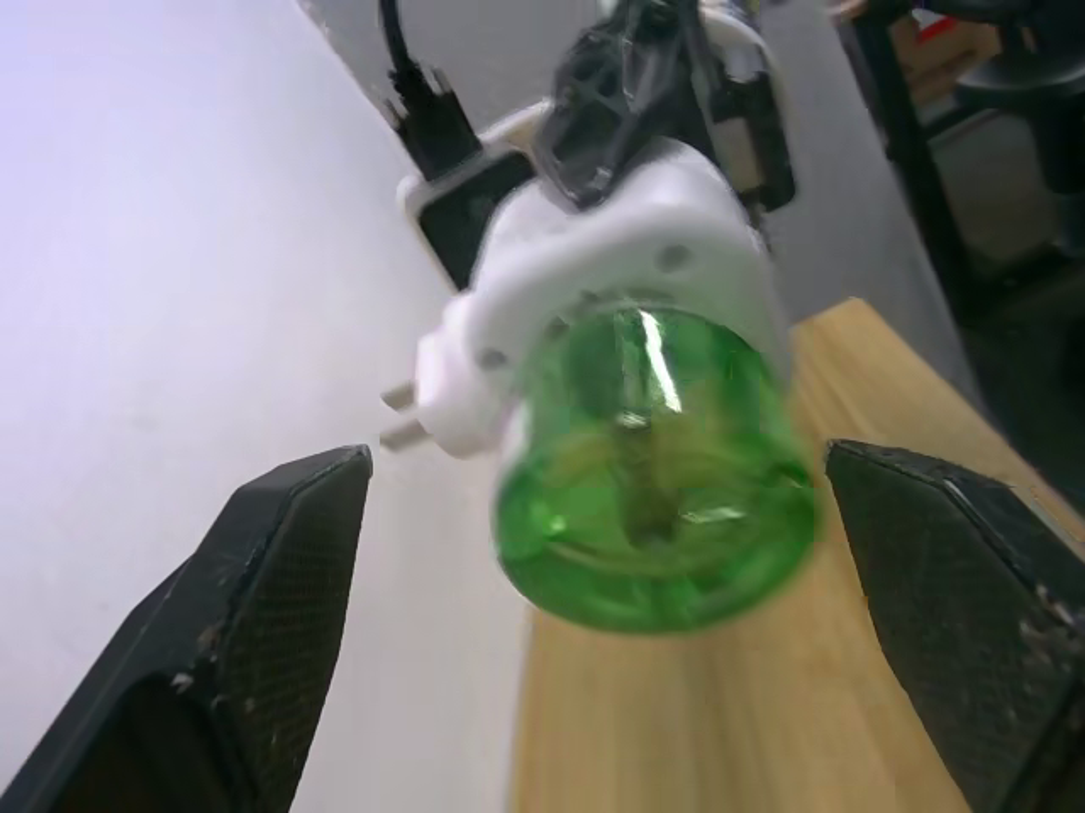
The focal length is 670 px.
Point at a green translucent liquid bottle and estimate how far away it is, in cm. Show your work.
Location: (656, 498)
Edges: (641, 630), (684, 314)
Size in the image = sqrt((684 - 641)**2 + (630 - 314)**2) = 319 px
Physical size ~ 4.8 cm
Distance = focal length * physical size / size in the image = 670 * 4.8 / 319 = 10.1 cm
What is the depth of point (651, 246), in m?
0.103
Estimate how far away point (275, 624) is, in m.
0.068
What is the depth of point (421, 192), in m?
0.197
